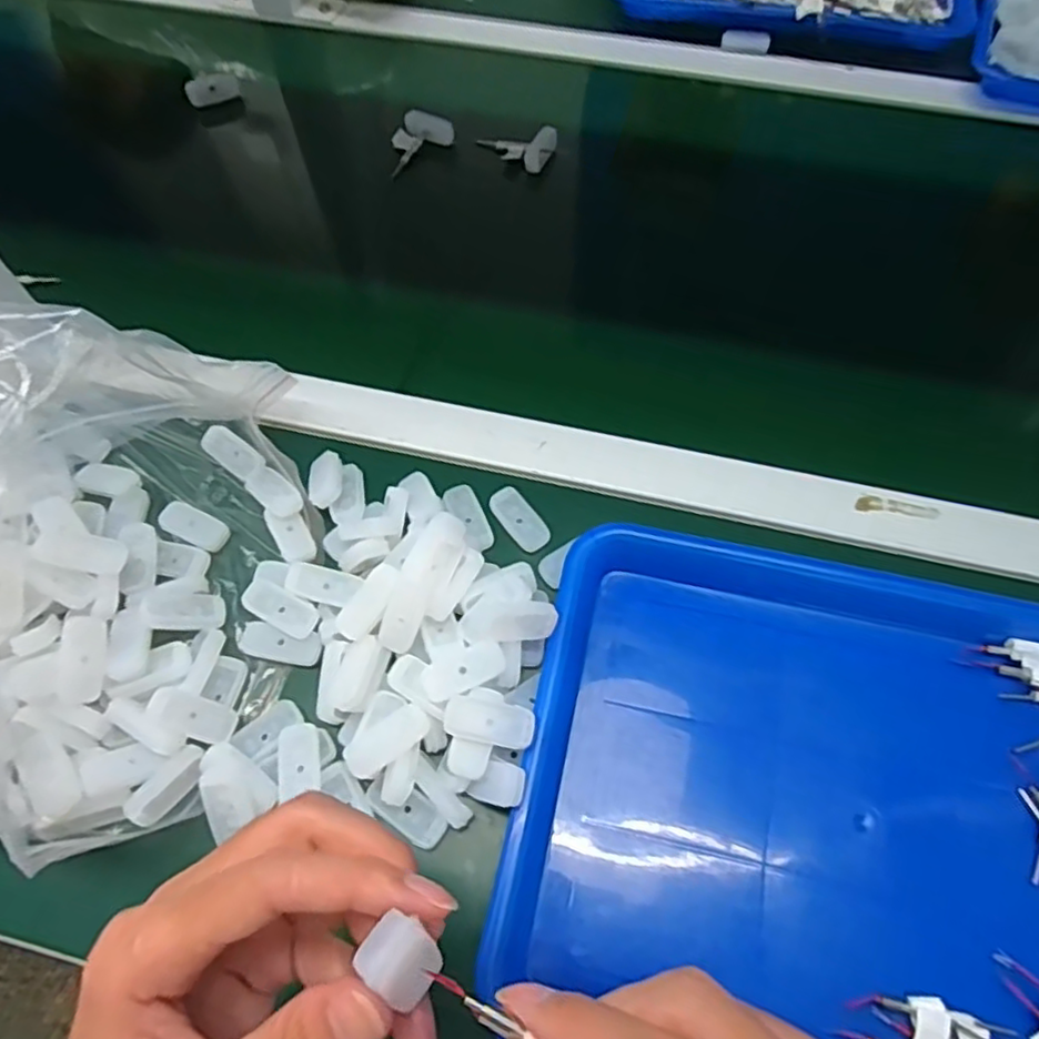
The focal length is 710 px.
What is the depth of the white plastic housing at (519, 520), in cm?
41.9
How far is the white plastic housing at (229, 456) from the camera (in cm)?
43.8
